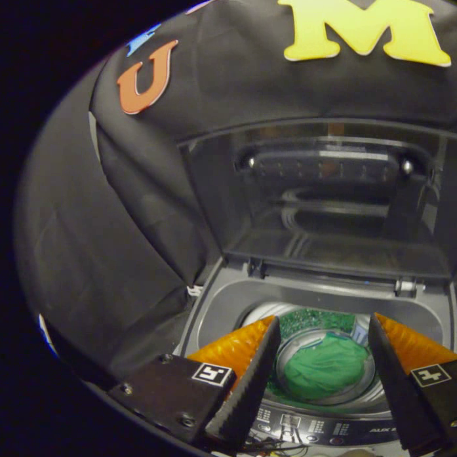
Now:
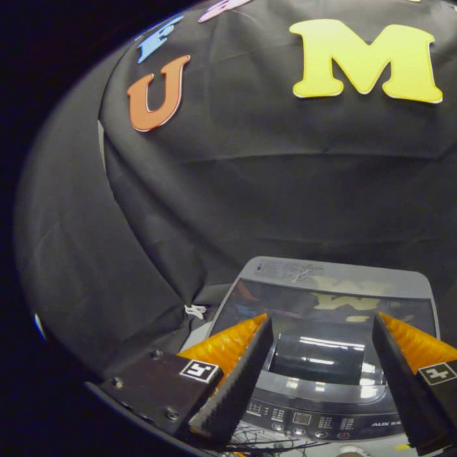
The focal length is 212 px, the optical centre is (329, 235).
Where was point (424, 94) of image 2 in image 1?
[430, 57]
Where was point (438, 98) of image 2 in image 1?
[447, 62]
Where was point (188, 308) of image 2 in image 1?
[190, 289]
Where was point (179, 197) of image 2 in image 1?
[173, 174]
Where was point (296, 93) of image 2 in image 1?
[287, 57]
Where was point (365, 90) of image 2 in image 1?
[364, 51]
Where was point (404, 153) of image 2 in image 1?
[413, 115]
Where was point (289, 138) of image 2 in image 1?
[284, 101]
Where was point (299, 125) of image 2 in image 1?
[294, 88]
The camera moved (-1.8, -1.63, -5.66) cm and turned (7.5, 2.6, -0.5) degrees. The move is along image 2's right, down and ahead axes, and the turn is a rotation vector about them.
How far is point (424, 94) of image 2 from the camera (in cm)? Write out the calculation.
Same point in image 1: (430, 57)
Lens distortion: too large to triangulate
Depth by eye ≈ 35.5 cm
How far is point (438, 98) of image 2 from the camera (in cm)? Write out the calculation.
Same point in image 1: (447, 62)
Lens distortion: too large to triangulate
Depth by eye ≈ 35.4 cm
